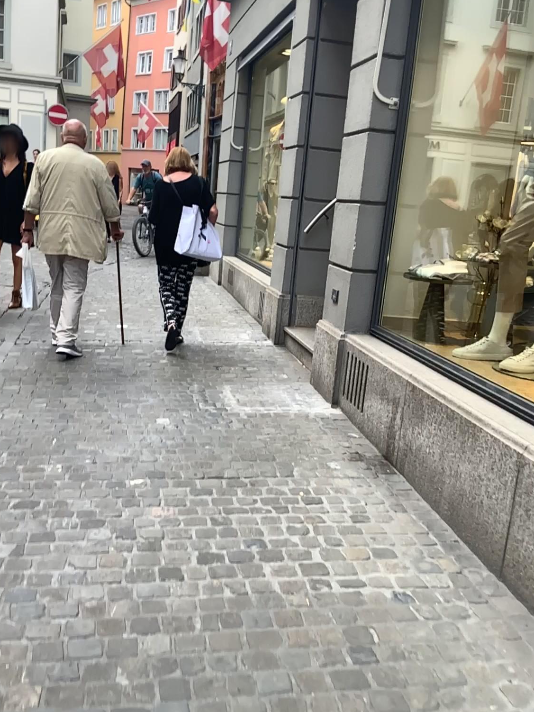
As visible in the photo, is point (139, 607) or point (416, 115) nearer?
point (139, 607)

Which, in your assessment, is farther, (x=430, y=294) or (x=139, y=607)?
(x=430, y=294)

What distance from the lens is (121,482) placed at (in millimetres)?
3370

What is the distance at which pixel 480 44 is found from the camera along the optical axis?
14.8 ft

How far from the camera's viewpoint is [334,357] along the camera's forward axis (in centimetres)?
481

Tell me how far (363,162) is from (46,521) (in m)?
2.80

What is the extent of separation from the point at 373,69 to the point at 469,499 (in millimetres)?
2633

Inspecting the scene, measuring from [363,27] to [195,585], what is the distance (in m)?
3.42

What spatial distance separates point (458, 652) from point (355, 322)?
274cm

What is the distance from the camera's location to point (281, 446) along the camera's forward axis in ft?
13.1

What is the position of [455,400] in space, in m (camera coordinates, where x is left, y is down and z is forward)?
(-0.82, 0.19, 3.27)

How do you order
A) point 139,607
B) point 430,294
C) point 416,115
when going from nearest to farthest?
point 139,607 → point 416,115 → point 430,294

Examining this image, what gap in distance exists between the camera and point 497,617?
2.49 m

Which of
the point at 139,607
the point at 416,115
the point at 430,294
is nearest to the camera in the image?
the point at 139,607

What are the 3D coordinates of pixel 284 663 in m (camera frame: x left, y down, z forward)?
(-0.05, 0.89, 2.17)

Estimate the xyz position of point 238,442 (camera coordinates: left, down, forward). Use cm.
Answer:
(15, 46, 400)

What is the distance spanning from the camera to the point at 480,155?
15.4 feet

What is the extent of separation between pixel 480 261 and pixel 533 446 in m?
2.35

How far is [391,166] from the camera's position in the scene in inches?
177

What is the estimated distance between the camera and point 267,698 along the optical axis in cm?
201

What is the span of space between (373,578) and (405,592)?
5.3 inches

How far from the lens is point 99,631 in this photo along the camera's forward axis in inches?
88.5
